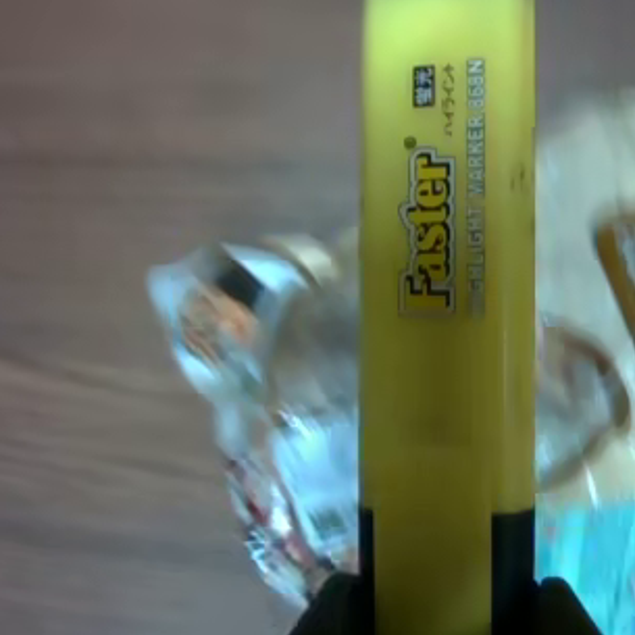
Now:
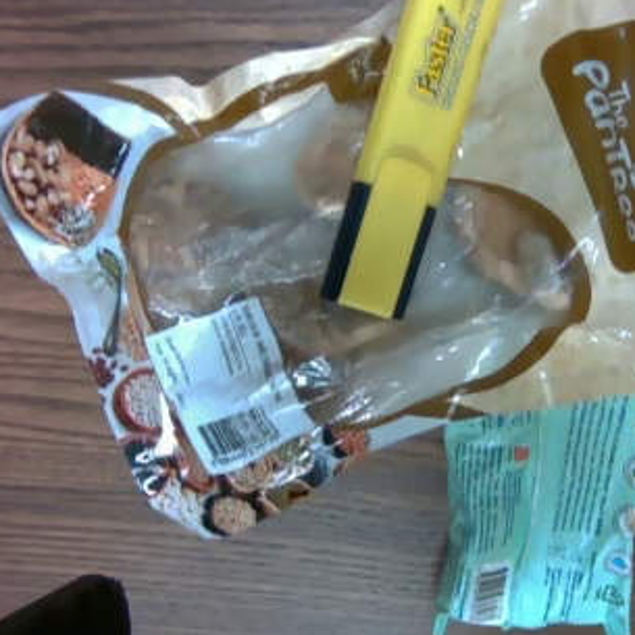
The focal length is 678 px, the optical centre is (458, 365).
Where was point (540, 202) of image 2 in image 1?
[591, 342]
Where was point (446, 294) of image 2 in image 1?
hidden
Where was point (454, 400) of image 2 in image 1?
hidden
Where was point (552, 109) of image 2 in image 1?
[601, 274]
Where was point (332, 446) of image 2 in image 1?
hidden
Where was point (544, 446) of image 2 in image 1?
[585, 532]
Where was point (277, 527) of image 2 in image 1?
hidden
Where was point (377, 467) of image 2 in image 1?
hidden
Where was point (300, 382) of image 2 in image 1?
hidden
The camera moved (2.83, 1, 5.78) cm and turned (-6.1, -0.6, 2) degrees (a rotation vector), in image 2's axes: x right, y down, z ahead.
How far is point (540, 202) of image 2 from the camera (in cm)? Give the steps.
Same point in image 1: (591, 342)
Lens distortion: small
Corrected for the turn = (591, 342) rotated by (6.1, 0.6, -2) degrees = (598, 264)
Disparity in y = 264 − 202 = 62 px
Pixels from centre = 264 − 365 = -101 px
Depth = (focal length × move down − pixels from centre × move ahead) / disparity = (678 × 1 − (-101) × 5.78) / 62 = (678 − (-583.78)) / 62 = 1261.78 / 62 = 20.4 cm
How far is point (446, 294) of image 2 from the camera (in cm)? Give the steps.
Same point in image 1: hidden, so can't triangulate
Depth by eye ≈ 20.6 cm
